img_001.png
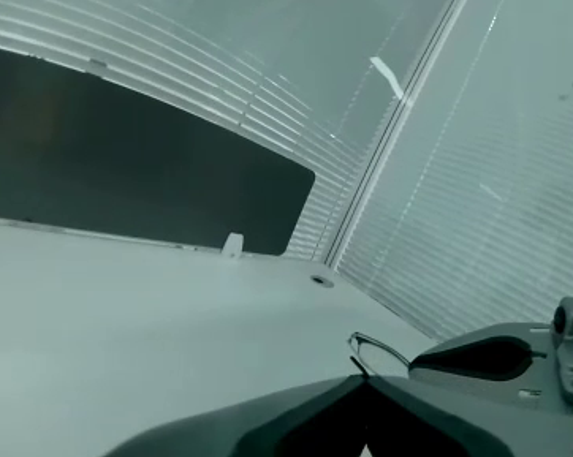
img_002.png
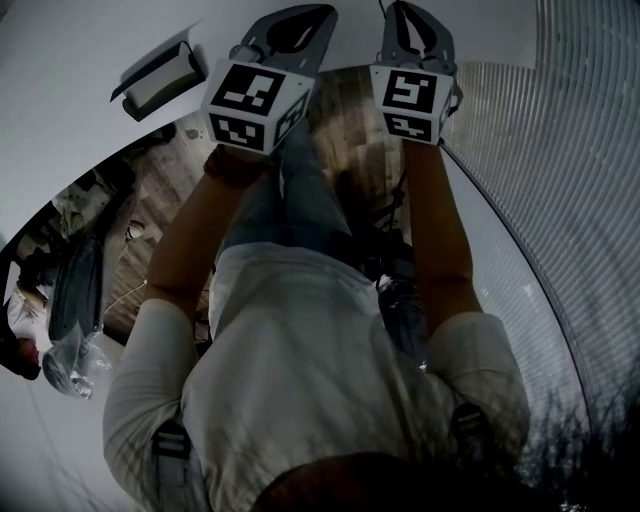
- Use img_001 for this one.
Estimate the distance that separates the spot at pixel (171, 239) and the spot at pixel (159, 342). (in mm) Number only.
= 241
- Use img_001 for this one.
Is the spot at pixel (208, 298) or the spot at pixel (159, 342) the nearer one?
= spot at pixel (159, 342)
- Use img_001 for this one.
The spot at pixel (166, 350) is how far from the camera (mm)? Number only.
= 257
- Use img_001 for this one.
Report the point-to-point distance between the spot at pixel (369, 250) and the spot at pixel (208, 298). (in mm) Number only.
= 494
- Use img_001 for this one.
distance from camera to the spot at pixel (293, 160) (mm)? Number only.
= 584
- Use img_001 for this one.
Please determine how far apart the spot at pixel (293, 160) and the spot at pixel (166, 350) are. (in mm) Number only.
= 466
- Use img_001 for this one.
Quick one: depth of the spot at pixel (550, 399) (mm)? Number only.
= 52
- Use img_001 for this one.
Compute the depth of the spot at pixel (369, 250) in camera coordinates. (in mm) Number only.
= 699
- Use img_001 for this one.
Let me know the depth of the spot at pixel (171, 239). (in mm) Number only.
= 470
